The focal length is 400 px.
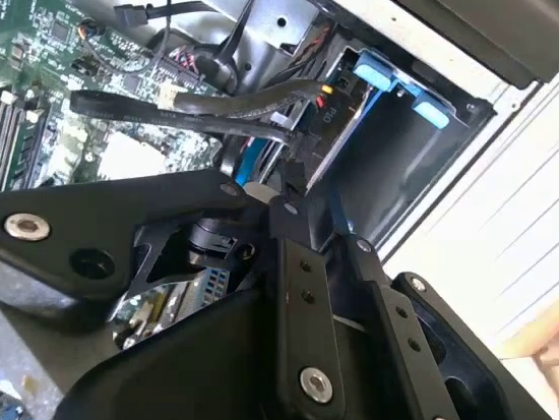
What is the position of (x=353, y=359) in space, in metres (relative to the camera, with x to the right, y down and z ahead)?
(0.015, 0.030, 0.081)

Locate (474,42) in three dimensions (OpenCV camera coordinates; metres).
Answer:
(0.073, -0.063, 0.148)

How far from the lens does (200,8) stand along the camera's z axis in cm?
27.1

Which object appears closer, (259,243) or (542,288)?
(259,243)

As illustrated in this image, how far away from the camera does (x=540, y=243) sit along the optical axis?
39.0cm

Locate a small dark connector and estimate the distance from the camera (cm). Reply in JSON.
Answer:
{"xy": [294, 171], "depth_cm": 14.1}

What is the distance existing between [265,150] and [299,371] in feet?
0.575

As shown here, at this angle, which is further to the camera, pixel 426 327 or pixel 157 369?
pixel 426 327

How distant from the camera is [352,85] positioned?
0.584 feet

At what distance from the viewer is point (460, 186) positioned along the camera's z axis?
0.593 feet

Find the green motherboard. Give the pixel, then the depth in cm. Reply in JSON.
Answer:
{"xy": [27, 84], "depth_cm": 31.6}

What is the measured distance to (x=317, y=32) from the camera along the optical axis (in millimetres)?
217

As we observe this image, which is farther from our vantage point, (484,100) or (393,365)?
(484,100)

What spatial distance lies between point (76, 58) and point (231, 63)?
118 mm

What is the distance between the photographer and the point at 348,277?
10.9 centimetres

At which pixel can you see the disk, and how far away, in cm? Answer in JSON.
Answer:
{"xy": [334, 125], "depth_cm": 18.3}

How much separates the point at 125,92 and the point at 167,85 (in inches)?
1.33

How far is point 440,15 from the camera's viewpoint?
5.67 inches

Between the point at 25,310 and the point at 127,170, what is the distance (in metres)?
0.296

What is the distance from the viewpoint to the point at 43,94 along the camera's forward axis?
31.9 cm
